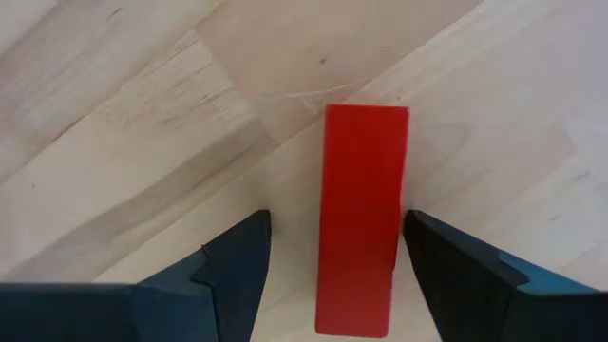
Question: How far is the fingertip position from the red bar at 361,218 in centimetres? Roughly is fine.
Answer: 2cm.

